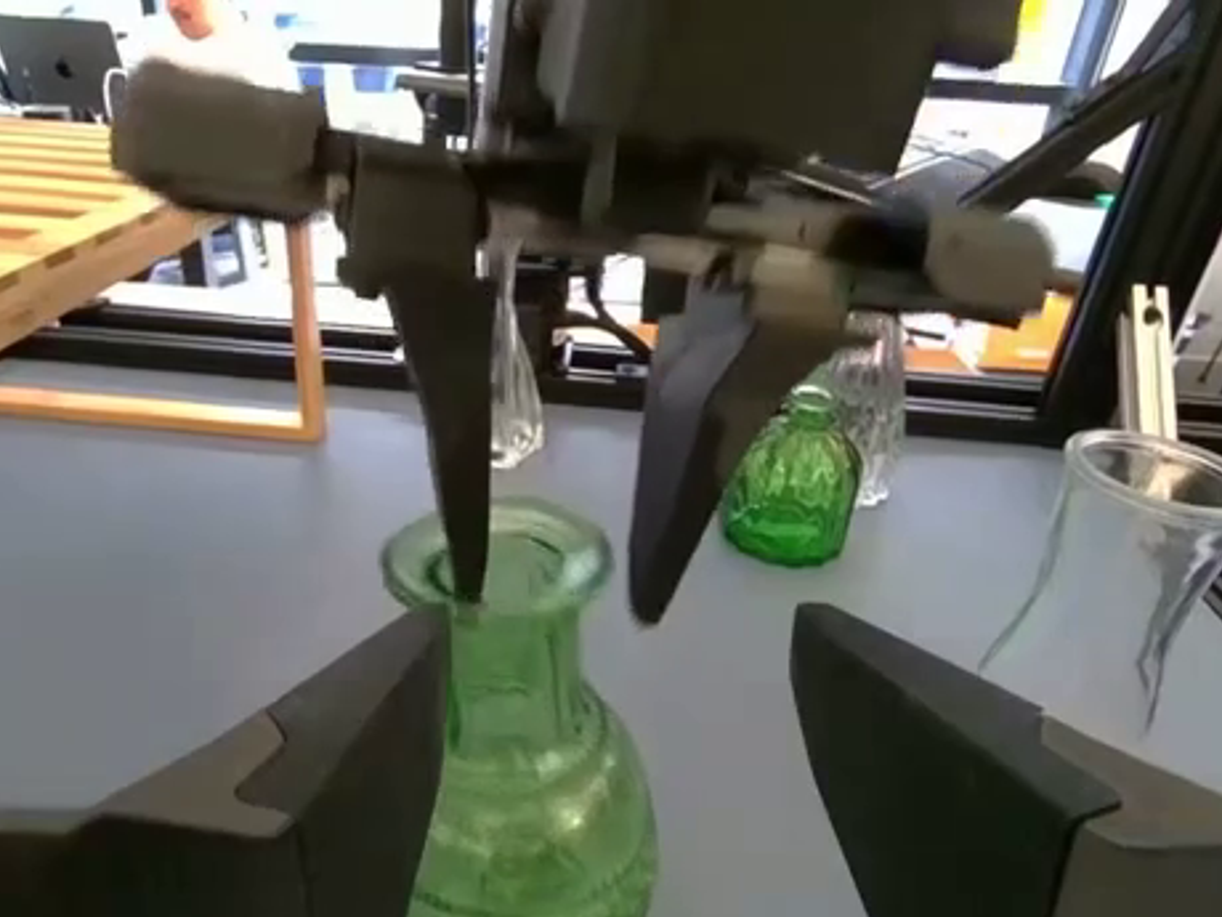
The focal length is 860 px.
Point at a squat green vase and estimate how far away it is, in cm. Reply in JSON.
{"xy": [787, 503], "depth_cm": 41.4}
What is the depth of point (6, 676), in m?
0.33
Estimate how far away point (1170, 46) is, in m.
0.45
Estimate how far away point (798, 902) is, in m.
0.27
